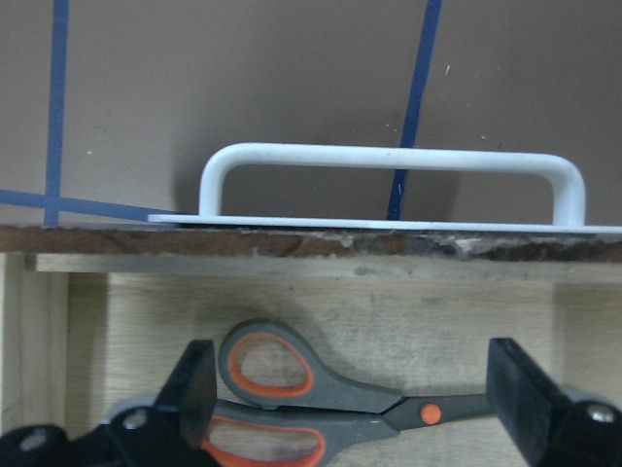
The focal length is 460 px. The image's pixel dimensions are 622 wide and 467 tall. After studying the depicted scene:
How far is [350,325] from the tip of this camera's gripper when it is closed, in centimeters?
7.4

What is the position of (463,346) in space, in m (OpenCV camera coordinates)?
(0.074, 0.059, 0.234)

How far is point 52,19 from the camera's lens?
0.295 meters

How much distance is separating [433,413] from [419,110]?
0.196 metres

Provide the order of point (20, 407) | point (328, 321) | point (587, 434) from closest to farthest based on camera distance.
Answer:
1. point (587, 434)
2. point (20, 407)
3. point (328, 321)

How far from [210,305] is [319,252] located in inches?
3.60

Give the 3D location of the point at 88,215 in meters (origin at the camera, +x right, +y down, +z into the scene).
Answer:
(-0.163, -0.012, 0.321)

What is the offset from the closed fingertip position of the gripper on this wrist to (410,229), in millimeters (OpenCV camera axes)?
(25, -40, 22)

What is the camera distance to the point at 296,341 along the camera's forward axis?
0.222 meters

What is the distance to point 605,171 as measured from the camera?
1.074 feet

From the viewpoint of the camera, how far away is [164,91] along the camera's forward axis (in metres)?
0.306

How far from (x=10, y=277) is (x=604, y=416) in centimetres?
19.7

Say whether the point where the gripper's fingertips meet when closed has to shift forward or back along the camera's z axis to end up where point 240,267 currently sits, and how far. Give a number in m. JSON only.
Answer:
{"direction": "forward", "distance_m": 0.030}

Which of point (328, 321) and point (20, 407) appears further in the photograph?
point (328, 321)

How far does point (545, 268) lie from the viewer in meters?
0.193

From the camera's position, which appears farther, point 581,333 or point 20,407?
point 581,333

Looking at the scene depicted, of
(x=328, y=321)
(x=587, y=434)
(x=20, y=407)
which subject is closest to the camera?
(x=587, y=434)

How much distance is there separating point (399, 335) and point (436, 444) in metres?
0.061

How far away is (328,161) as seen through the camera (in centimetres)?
18.9

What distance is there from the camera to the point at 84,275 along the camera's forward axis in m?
0.220

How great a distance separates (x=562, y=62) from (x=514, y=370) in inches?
10.60

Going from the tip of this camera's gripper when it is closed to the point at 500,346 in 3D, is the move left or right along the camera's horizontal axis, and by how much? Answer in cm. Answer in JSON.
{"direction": "right", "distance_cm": 4.1}

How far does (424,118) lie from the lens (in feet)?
1.035

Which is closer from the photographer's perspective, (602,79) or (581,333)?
(581,333)

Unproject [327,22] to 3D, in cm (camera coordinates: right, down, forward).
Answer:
(0.5, -13.9, 30.1)

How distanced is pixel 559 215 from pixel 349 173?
150 mm

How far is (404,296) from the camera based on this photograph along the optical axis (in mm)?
233
